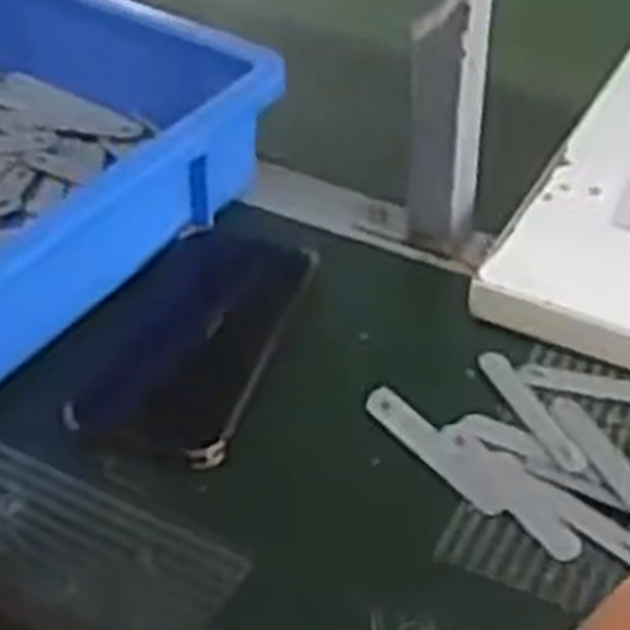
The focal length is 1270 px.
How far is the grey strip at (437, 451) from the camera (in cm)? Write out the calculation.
Opposite edges: (372, 390), (508, 508)
True span across the view ≈ 9.0 cm
Span in pixels = √((508 − 372)² + (508 − 390)²) = 180 px
Depth = focal length × true span ÷ span in pixels = 1270 × 9.0 ÷ 180 = 63.5 cm
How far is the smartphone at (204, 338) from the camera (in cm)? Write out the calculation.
Opposite edges: (242, 233), (134, 455)
True span across the view ≈ 13.1 cm
Span in pixels = √((242 − 134)² + (455 − 233)²) = 247 px
Depth = focal length × true span ÷ span in pixels = 1270 × 13.1 ÷ 247 = 67.4 cm
